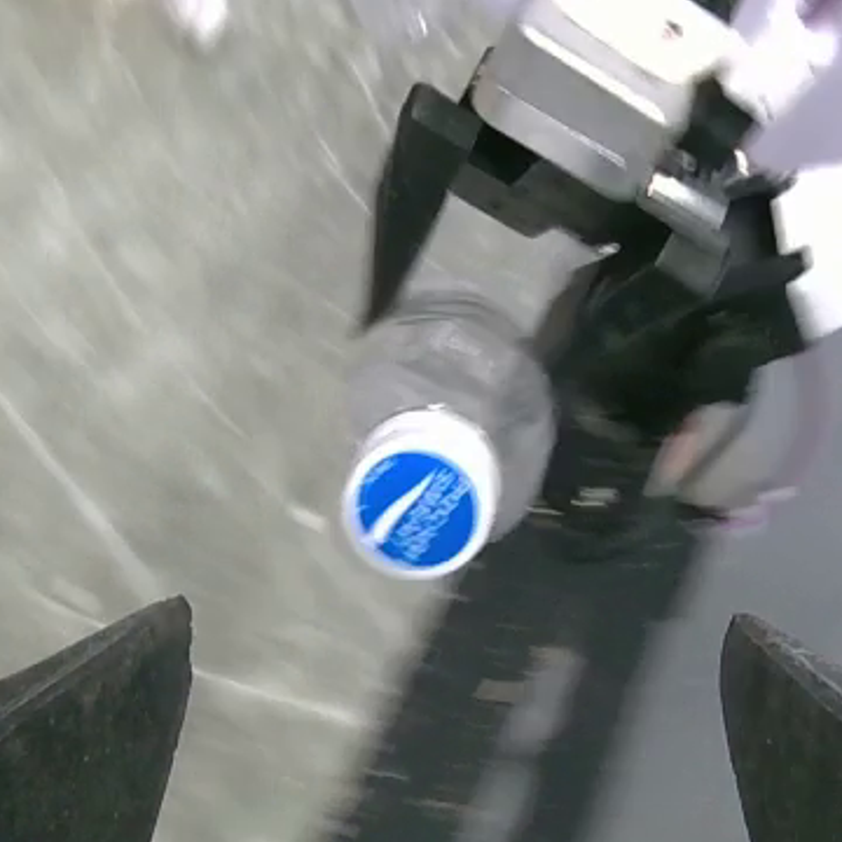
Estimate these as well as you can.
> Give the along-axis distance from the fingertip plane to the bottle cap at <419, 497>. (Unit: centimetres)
Approx. 3.7 centimetres
